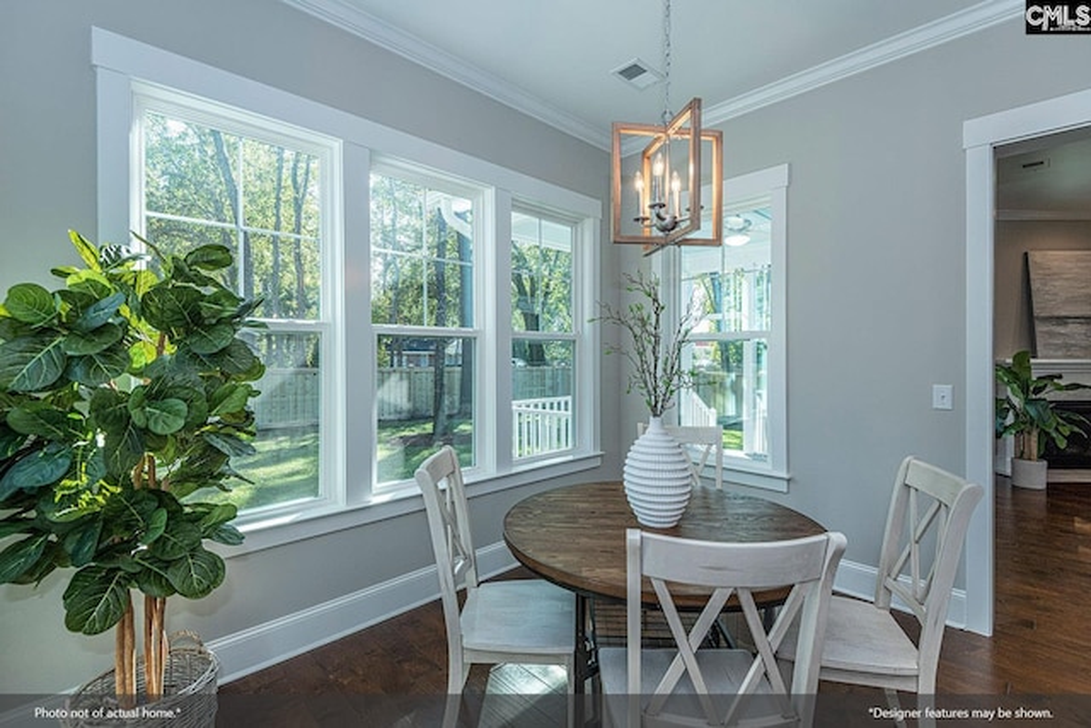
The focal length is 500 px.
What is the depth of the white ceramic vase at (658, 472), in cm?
173.7
